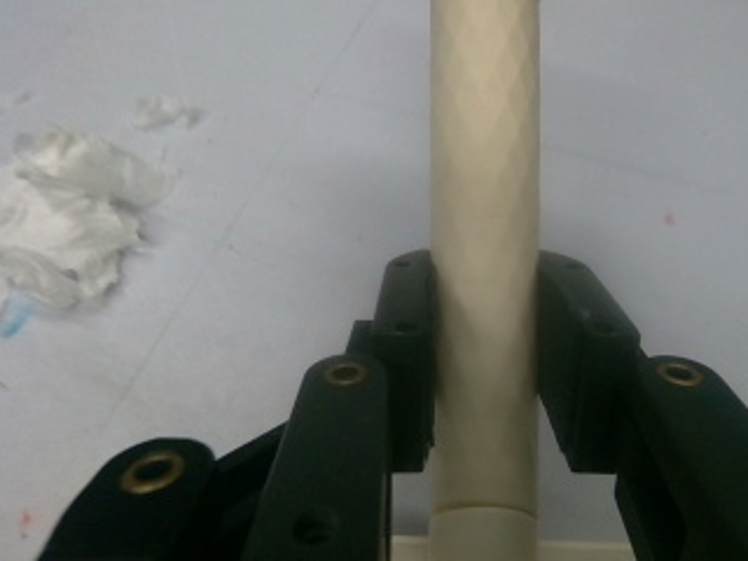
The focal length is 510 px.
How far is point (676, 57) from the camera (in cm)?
19.4
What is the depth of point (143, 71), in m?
0.201
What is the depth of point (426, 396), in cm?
7.9
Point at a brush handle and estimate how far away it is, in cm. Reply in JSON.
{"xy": [485, 176], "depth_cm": 9.3}
